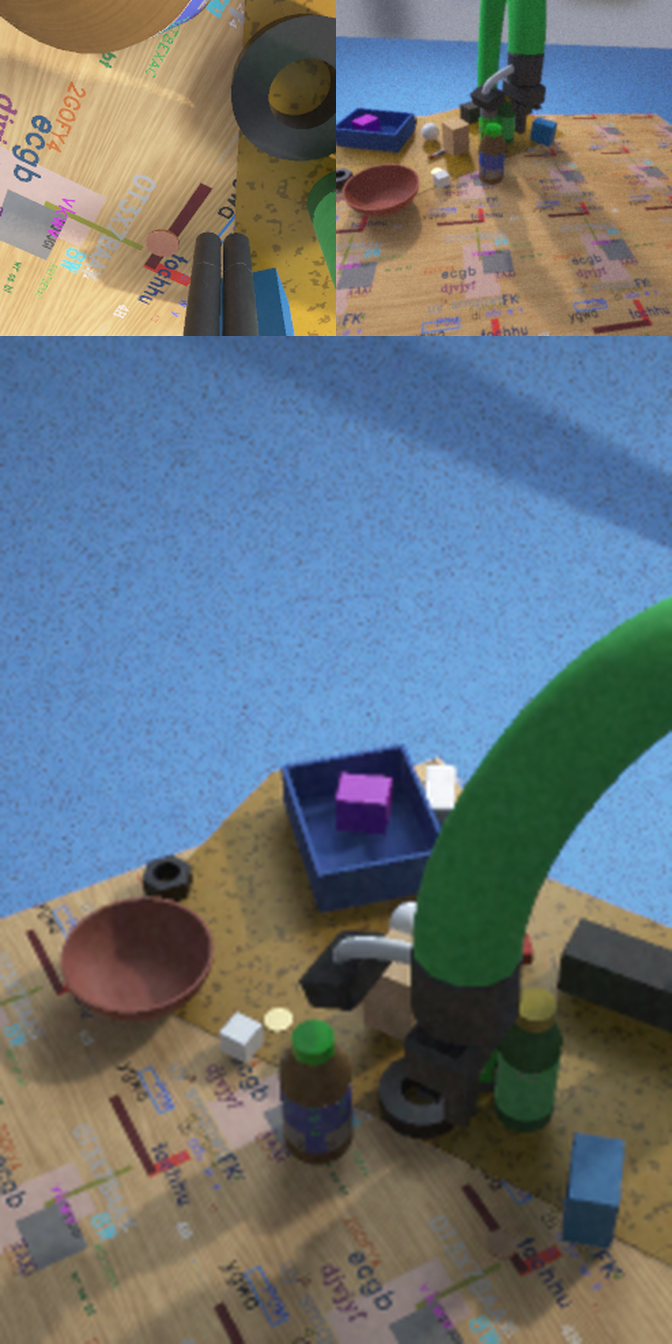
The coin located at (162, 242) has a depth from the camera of 8 inches.
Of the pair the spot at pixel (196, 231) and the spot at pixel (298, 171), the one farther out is the spot at pixel (196, 231).
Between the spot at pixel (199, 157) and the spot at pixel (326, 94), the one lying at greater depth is the spot at pixel (199, 157).
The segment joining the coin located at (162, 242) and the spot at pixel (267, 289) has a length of 3 inches.
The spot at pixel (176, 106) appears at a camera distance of 6 inches.
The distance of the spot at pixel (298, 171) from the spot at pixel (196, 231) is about 3 inches.
